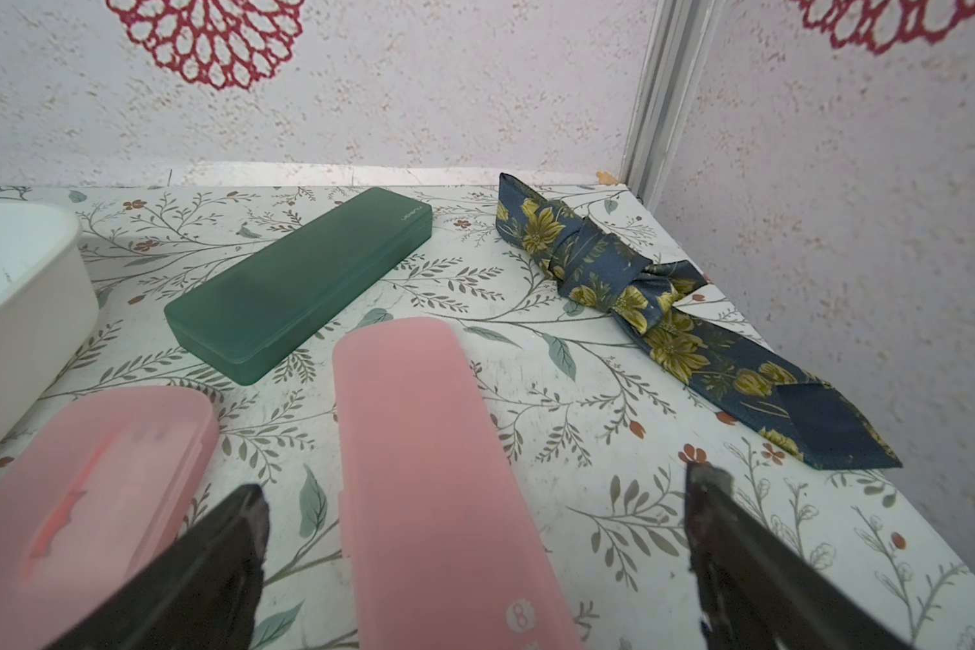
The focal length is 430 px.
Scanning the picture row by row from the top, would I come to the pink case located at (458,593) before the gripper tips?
No.
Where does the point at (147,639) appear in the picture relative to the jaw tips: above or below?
Below.
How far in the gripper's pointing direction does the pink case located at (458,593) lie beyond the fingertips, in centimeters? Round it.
Roughly 3 centimeters.
